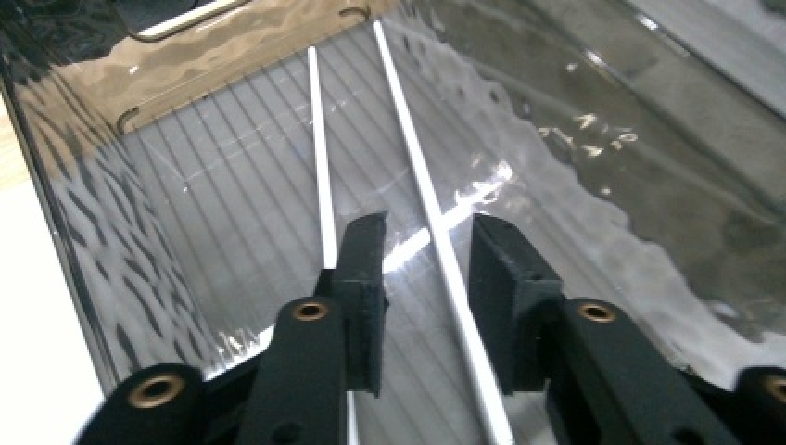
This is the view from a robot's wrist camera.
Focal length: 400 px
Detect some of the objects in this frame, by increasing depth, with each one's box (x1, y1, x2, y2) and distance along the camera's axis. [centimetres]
white rod: [373, 20, 513, 445]; 14.9 cm
white rod: [308, 46, 360, 445]; 18.0 cm

